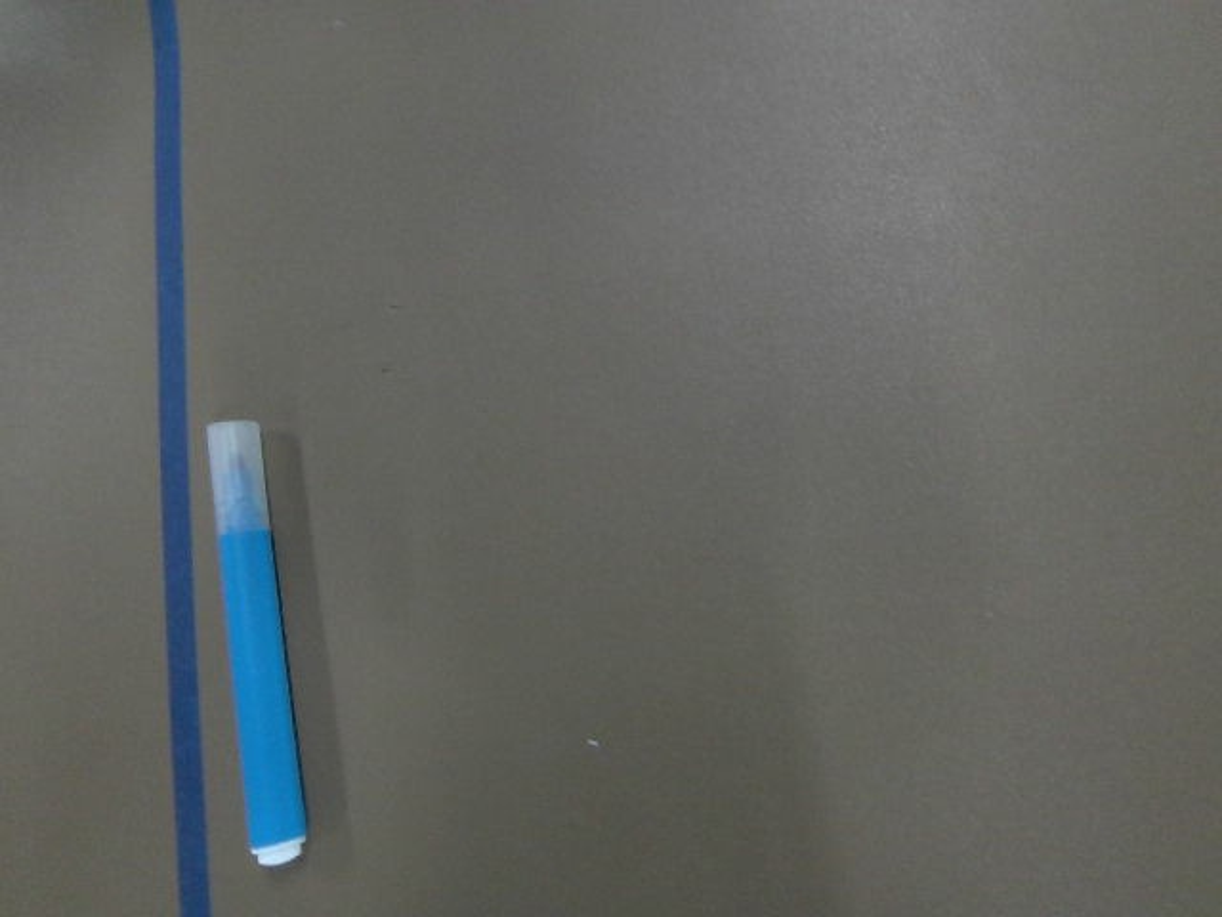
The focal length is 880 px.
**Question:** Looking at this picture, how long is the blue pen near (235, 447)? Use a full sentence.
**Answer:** Tip to tip, the blue pen near (235, 447) measures about 0.133 m.

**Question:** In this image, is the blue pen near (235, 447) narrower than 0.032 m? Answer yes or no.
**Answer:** Yes.

